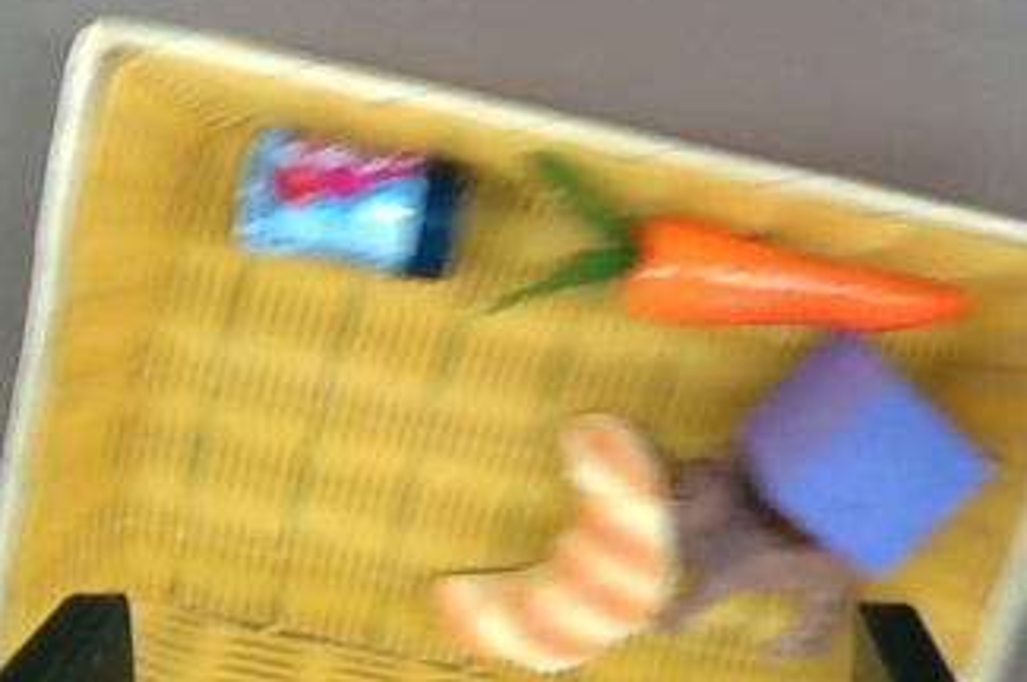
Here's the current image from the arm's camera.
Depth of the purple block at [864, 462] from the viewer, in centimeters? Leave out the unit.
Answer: 45.5
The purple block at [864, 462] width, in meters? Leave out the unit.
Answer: 0.081
